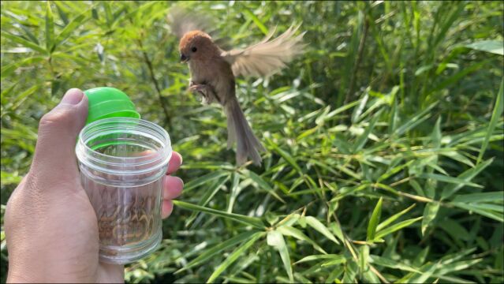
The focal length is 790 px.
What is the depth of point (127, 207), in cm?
49.2
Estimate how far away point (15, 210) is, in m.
0.459
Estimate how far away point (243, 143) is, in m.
0.637
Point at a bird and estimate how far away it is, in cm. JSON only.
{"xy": [227, 68], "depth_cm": 62.9}
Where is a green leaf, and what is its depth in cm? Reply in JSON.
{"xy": [222, 214], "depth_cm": 57.1}
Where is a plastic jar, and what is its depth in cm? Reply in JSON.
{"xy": [125, 184], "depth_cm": 46.7}
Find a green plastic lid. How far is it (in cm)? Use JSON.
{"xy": [109, 104], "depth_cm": 48.4}
